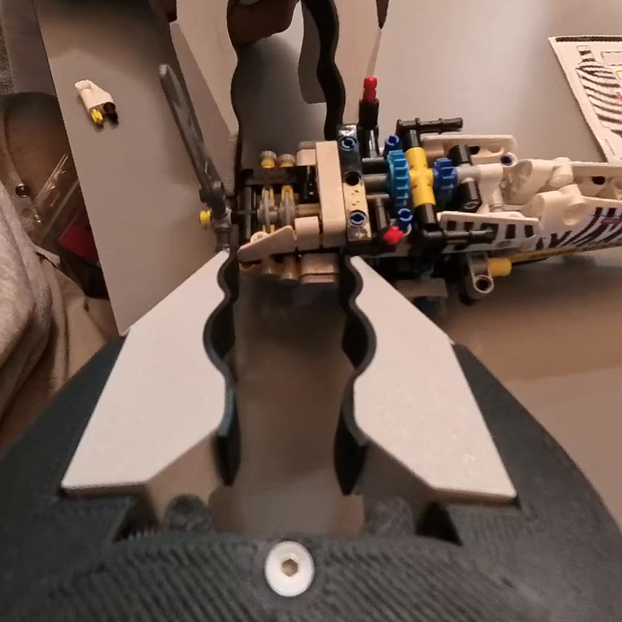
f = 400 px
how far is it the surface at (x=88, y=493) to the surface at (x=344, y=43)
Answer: Approx. 0.170 meters.
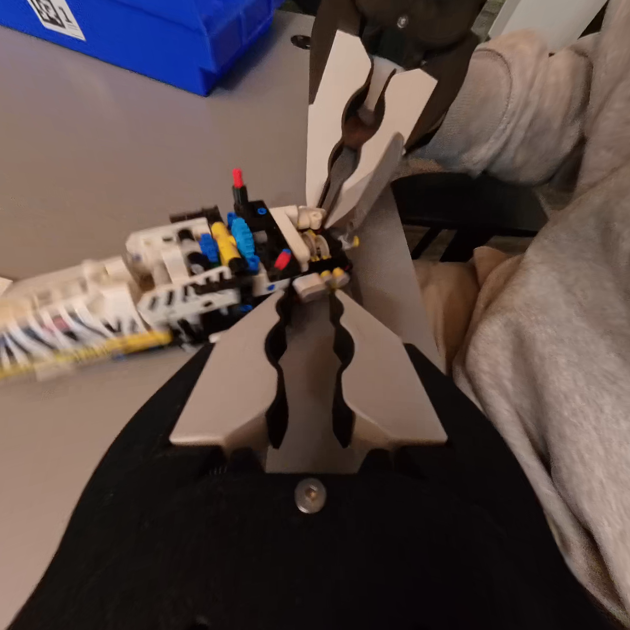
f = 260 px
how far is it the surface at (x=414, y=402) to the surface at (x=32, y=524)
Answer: Approx. 0.177 meters.
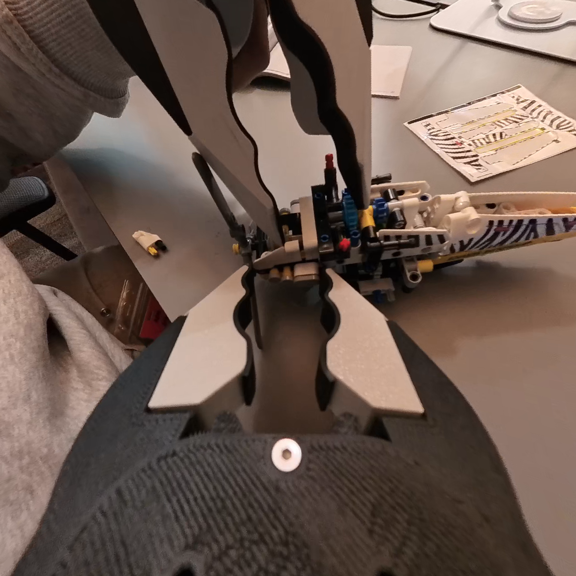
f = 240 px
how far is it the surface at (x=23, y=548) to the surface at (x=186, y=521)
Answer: Approx. 0.162 meters.
